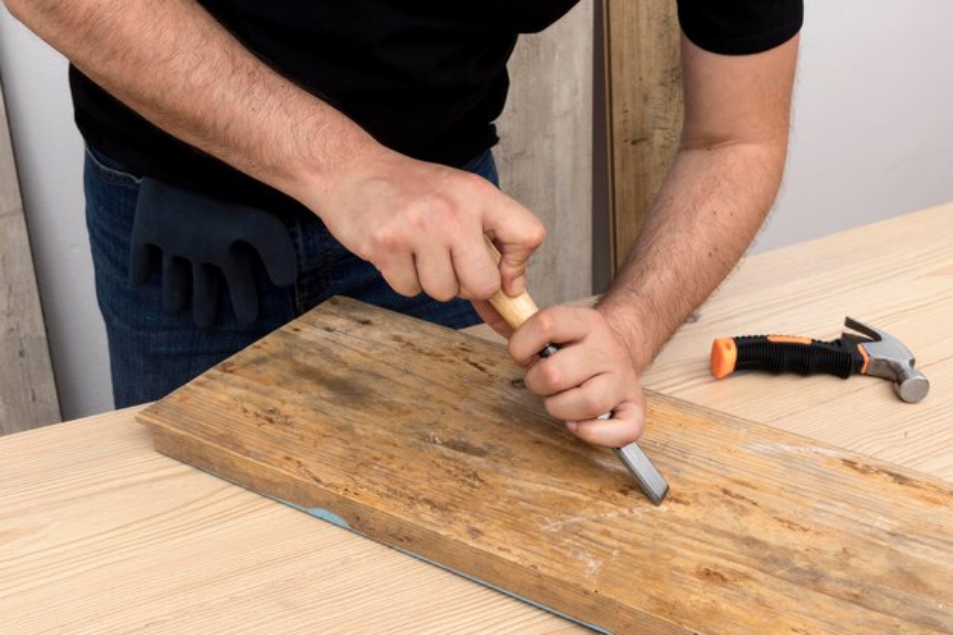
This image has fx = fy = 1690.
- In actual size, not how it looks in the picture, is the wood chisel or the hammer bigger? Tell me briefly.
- The wood chisel, in real size.
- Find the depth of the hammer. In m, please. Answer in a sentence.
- I'd estimate 1.51 m.
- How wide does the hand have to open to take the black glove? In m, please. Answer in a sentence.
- I'd put it at 0.11 m.
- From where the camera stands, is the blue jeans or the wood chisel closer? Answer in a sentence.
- That's the wood chisel.
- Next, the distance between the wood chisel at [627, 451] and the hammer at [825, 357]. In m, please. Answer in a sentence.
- I'd say 0.27 m.
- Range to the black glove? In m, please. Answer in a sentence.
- It's roughly 1.58 m from the lens.
